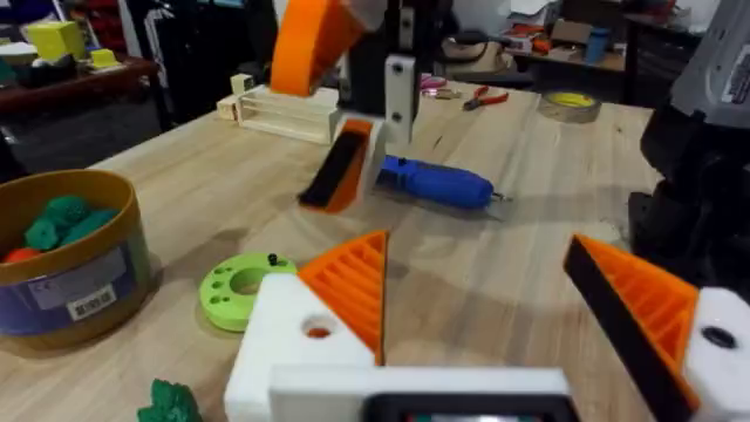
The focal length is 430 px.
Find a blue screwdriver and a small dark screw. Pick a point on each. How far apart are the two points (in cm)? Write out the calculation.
Blue screwdriver: pixel (447, 185), depth ≈ 50.7 cm
Small dark screw: pixel (717, 334), depth ≈ 13.7 cm
Difference in the image plane ≈ 7.6 cm
Depth difference = 50.7 - 13.7 = 37.0 cm
Total distance = sqrt(difference in the image plane^2 + depth difference^2) = sqrt(7.6^2 + 37.0^2) = 37.8 cm
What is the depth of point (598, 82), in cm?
190.3
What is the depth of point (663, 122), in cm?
38.2
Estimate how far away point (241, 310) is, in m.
0.355
